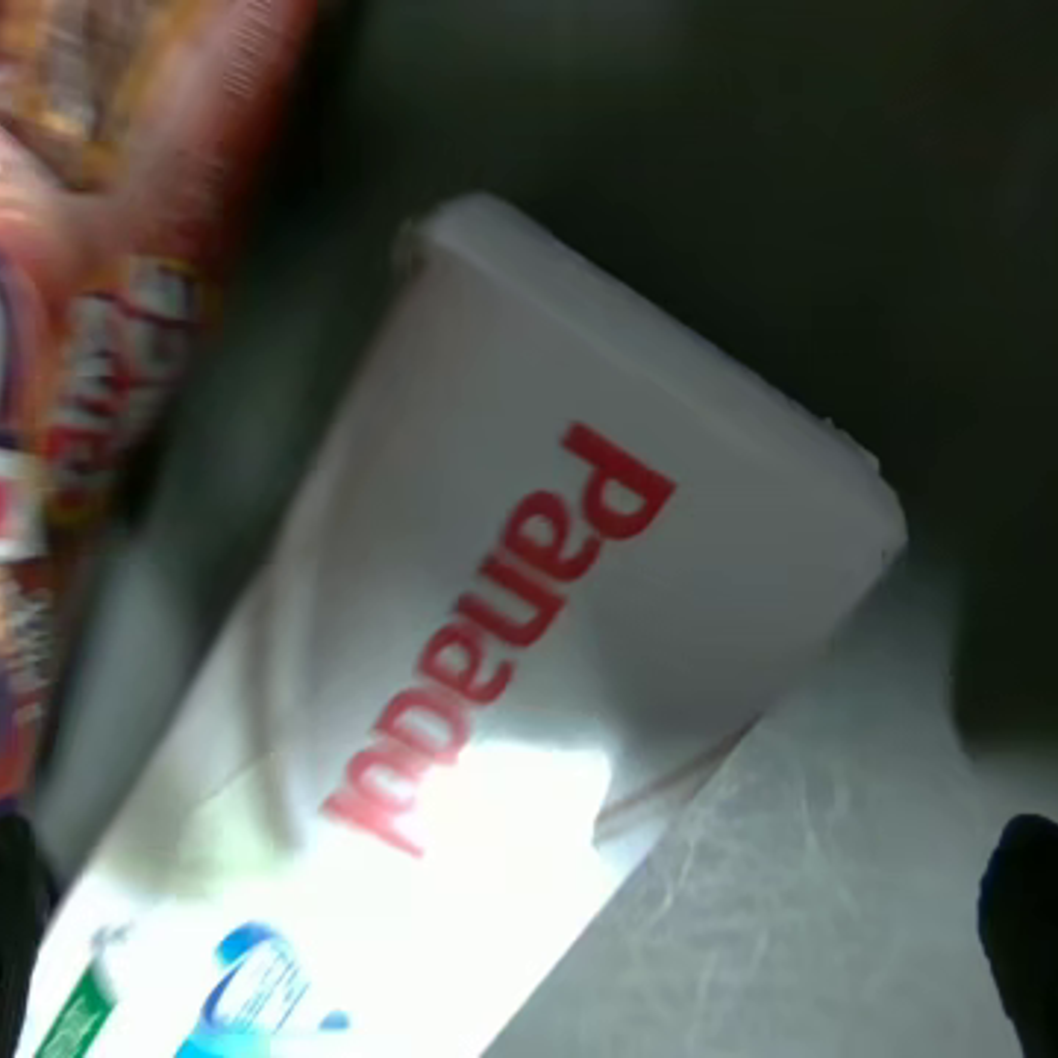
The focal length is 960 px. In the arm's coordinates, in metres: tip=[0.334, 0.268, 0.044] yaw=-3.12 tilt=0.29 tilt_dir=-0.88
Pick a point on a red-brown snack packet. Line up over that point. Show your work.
Red-brown snack packet: at (45, 236)
Where the gripper would land: (502, 866)
Offset right in the picture ≈ -0.049 m
Offset up in the picture ≈ 0.060 m
Picture right, in the arm's axes = (cos(yaw), sin(yaw)) = (cos(-3.12), sin(-3.12)) = (-1.000, -0.022)
Picture up, in the arm's axes = (-sin(yaw), cos(yaw)) = (0.022, -1.000)
Move = offset right × picture right + offset up × picture up = -0.049 × (-1.000, -0.022) + 0.060 × (0.022, -1.000) = (0.050, -0.059) m
Target = tip + move = (0.334, 0.268) + (0.050, -0.059) = (0.384, 0.209) m
Length of the move = √(0.050² + (-0.059)²) = 0.077 m
Lined up before moving (within 0.02 m)? 0.077 ≥ 0.02, so no
